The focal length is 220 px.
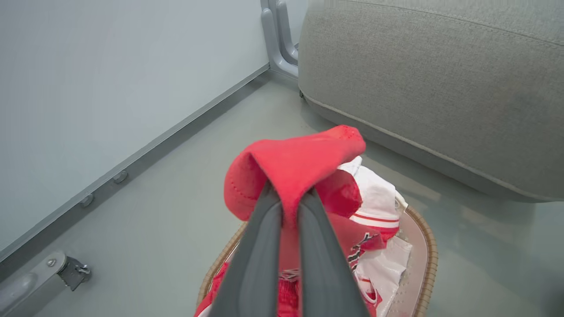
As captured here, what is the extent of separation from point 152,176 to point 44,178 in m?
0.21

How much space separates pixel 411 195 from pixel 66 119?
71.5 cm

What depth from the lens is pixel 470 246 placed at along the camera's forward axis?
394mm

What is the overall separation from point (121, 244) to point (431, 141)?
669 millimetres

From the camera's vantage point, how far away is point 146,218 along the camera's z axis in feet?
1.63

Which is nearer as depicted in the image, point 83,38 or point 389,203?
point 389,203

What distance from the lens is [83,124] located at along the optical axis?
0.41 m

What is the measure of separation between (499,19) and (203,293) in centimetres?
51.7

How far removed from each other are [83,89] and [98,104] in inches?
1.46

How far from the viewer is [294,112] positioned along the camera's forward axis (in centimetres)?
66.5

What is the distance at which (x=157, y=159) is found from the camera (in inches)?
23.80

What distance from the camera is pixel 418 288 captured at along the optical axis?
10.17 inches

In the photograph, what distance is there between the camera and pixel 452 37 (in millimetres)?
288

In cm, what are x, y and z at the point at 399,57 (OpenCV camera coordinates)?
(18.6, -14.8, 33.5)

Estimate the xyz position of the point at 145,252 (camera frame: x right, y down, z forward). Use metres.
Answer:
(-0.290, 0.217, 0.447)

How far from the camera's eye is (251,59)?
2.181ft

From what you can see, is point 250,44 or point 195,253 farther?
point 250,44

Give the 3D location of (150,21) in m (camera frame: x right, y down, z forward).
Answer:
(-0.265, -0.261, 0.425)

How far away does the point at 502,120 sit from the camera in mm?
292

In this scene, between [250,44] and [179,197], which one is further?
[250,44]

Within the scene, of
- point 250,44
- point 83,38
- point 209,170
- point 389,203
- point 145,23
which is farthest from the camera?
point 250,44

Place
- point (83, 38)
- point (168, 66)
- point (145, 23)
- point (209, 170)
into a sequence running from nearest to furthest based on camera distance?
point (83, 38) < point (145, 23) < point (168, 66) < point (209, 170)

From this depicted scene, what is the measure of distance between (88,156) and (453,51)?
2.264 feet
